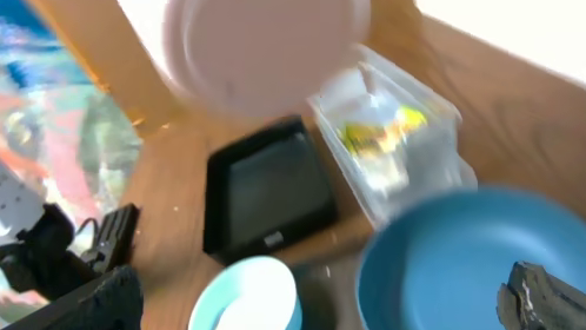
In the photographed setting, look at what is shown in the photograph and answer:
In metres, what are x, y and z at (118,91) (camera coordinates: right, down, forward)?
(-0.458, -0.194, 1.028)

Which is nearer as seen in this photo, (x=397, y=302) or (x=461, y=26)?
(x=397, y=302)

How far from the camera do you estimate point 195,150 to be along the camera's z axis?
2.866 feet

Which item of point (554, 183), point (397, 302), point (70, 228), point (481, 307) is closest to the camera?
point (481, 307)

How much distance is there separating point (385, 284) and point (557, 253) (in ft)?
0.515

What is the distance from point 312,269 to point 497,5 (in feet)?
1.791

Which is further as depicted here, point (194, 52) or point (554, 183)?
point (554, 183)

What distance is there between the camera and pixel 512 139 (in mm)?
485

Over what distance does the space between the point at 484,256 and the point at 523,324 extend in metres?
0.324

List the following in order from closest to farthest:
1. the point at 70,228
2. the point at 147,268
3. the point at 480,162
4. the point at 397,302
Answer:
the point at 397,302
the point at 480,162
the point at 70,228
the point at 147,268

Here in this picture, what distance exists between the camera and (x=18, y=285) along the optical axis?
0.498 meters

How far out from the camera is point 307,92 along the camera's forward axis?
12.0cm

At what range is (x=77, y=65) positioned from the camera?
1013 millimetres

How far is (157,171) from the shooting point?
867 mm

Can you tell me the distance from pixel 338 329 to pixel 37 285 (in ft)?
1.304

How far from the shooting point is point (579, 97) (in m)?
0.492

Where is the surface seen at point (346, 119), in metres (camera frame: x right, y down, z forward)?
(0.098, -0.082, 0.688)

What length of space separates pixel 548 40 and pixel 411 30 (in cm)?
40.9

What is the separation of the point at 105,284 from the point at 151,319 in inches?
19.23

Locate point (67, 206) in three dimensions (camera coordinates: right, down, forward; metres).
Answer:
(-0.700, 0.130, 1.230)

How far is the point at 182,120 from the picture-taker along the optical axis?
1050 mm

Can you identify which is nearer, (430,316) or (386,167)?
(430,316)

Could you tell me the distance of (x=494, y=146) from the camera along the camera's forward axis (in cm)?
48.6
